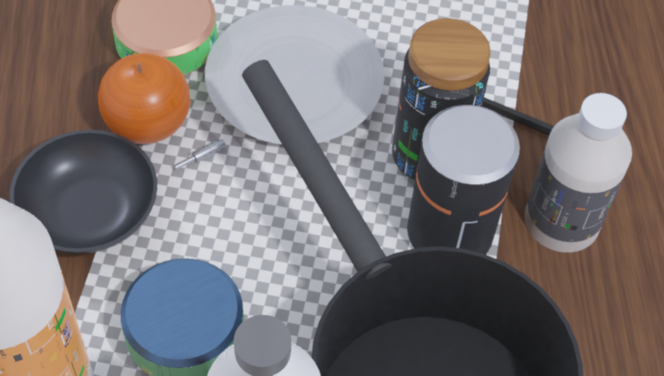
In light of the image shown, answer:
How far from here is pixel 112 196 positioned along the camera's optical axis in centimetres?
89.1

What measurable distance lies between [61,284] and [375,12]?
439 millimetres

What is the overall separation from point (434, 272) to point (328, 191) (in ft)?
0.303

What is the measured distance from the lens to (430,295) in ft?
2.688

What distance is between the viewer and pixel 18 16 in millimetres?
992

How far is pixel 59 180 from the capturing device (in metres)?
0.895

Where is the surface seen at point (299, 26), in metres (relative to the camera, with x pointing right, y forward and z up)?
(-0.027, 0.984, 0.136)

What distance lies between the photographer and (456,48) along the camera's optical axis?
817mm

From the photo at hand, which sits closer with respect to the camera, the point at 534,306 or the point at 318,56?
the point at 534,306

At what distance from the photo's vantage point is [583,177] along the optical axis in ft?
2.636

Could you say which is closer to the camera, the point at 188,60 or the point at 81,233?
the point at 81,233

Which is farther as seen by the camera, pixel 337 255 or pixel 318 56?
pixel 318 56

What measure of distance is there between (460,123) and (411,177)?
12.1 cm

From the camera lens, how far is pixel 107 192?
2.930ft

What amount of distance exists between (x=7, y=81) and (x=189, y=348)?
306 millimetres

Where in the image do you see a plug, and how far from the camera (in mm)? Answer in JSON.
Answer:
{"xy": [203, 153], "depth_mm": 911}

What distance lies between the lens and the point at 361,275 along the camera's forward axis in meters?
0.759

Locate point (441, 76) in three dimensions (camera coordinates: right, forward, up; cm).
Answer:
(7.5, 80.3, 7.7)
